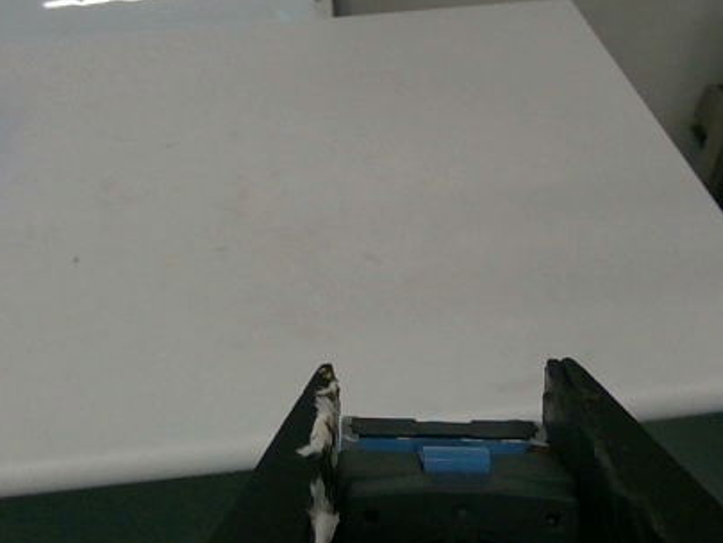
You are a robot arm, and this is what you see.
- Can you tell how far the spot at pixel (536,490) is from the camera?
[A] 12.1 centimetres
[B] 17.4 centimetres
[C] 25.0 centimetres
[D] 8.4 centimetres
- D
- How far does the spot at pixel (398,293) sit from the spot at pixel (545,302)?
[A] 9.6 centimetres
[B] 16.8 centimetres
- A
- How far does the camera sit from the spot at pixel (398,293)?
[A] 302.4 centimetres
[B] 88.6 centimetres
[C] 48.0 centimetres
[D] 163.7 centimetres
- C
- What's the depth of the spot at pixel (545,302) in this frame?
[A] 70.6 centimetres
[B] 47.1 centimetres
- B
